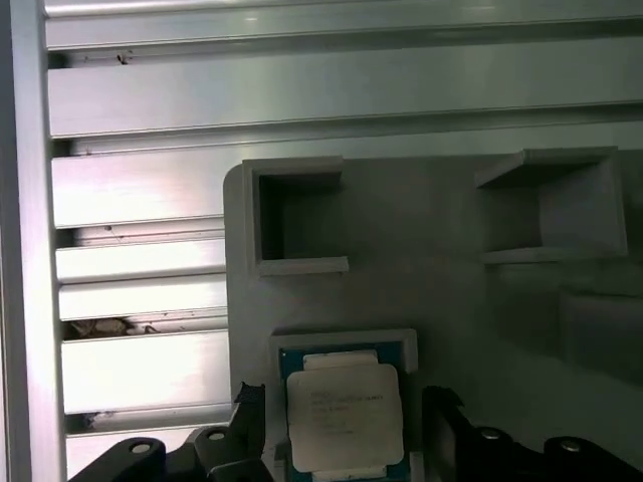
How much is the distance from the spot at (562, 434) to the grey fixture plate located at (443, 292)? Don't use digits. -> eight centimetres
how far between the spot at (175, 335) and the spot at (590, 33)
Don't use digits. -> twenty-three centimetres
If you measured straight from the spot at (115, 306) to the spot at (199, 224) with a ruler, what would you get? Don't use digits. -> five centimetres
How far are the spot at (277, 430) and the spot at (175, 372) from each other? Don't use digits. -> five centimetres
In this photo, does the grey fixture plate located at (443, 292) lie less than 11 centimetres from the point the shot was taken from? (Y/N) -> N
